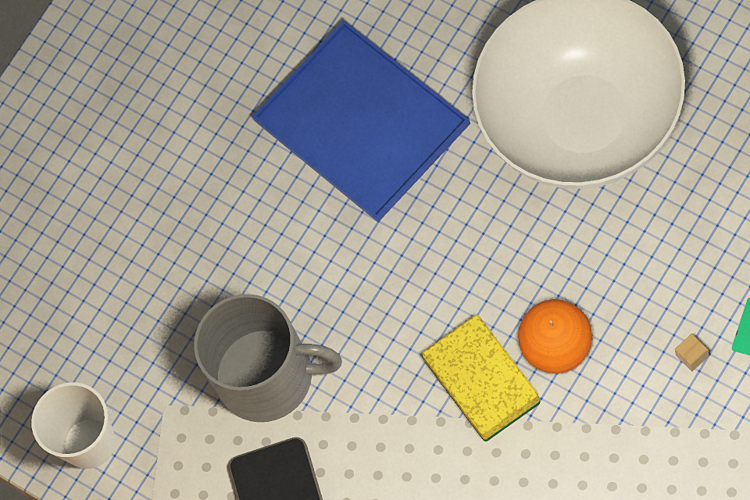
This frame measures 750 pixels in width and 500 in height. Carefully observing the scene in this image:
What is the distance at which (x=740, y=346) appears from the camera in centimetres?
266.8

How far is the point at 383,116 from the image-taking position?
2.799m

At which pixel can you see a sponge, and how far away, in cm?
(481, 377), 266.6 cm

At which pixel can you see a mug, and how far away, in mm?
[257, 358], 2730 mm

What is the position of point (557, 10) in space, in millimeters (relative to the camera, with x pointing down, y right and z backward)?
(-227, 173, -2761)

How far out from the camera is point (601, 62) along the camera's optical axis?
278.1cm

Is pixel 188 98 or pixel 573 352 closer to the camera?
pixel 573 352

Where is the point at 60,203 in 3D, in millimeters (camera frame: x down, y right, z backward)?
(-45, -304, -2821)

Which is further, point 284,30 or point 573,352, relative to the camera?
point 284,30

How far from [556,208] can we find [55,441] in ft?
1.696

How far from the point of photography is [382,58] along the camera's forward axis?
9.256 feet

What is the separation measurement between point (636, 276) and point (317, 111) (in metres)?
0.353

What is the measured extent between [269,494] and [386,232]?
0.277 metres

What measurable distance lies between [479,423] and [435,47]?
0.394 m

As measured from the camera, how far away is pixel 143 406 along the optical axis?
8.974ft

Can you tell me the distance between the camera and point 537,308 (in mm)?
2652

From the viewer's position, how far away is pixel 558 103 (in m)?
2.776

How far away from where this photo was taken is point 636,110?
9.052 ft
